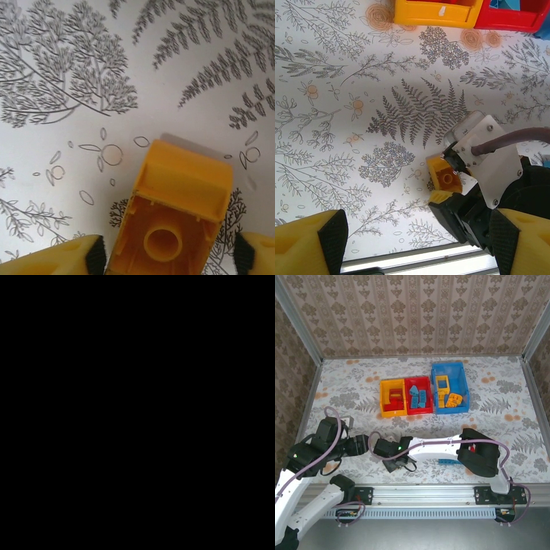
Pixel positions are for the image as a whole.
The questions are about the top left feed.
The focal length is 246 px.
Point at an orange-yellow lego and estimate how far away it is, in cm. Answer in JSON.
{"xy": [174, 216], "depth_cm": 8.8}
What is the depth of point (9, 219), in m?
0.111
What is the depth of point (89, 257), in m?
0.077
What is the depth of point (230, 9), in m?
0.092
